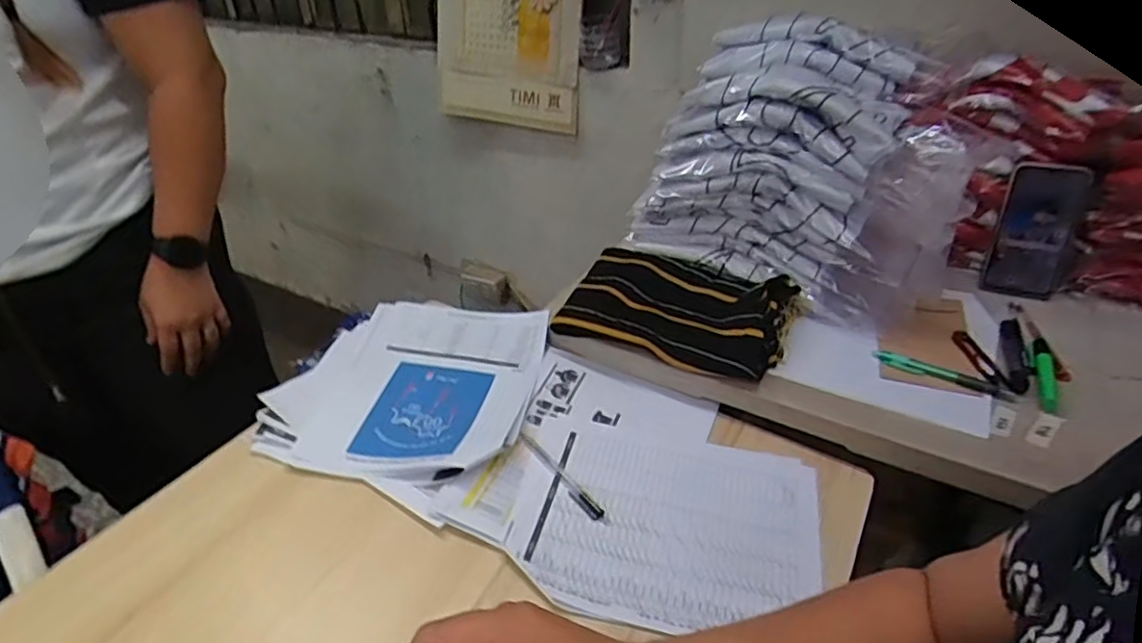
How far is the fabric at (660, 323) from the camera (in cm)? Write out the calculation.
Opposite edges: (553, 315), (784, 354)
True span across the line of sight ≈ 28.9 cm
Apparent span = sqrt((784 - 553)^2 + (354 - 315)^2) = 234 px
Focal length ≈ 640 px
Depth = focal length * true span / apparent span = 640 * 28.9 / 234 = 79.0 cm
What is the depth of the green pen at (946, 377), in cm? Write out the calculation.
Opposite edges: (873, 354), (1015, 397)
True span across the line of sight ≈ 16.4 cm
Apparent span = sqrt((1015 - 873)^2 + (397 - 354)^2) = 148 px
Depth = focal length * true span / apparent span = 640 * 16.4 / 148 = 70.9 cm
